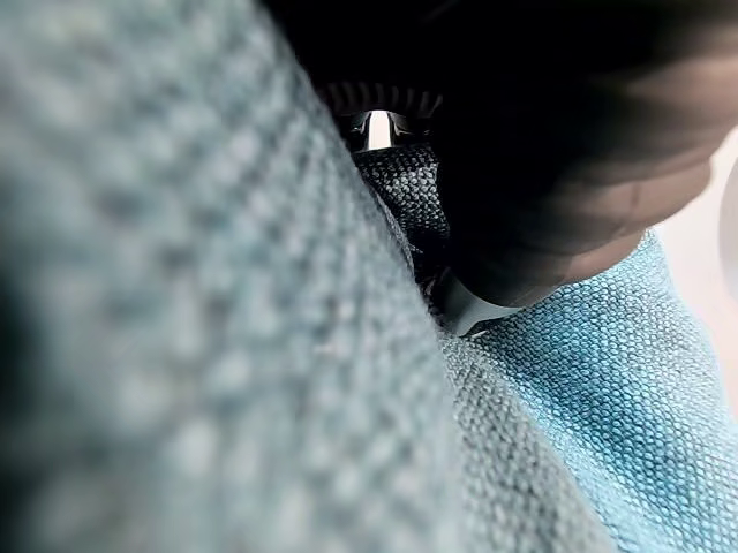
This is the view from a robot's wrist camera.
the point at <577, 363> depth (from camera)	90 millimeters
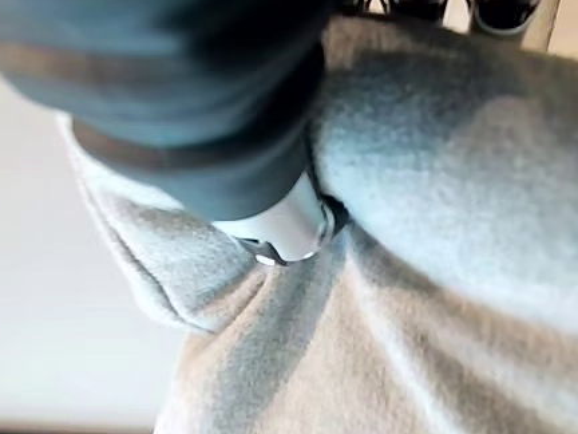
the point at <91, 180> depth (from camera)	97 millimeters
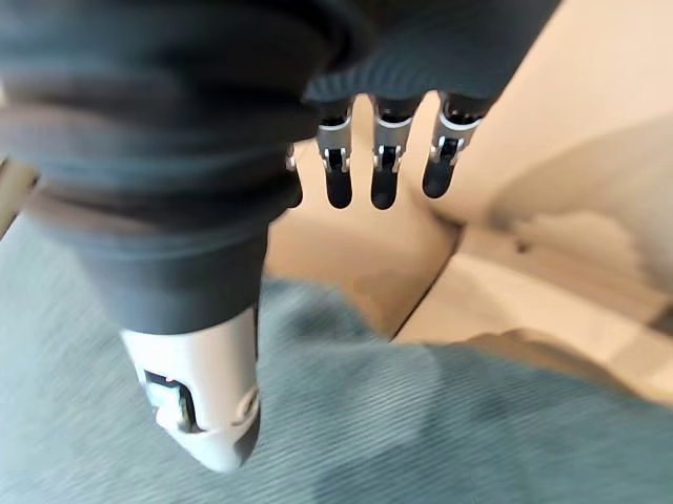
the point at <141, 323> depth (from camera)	52 millimeters
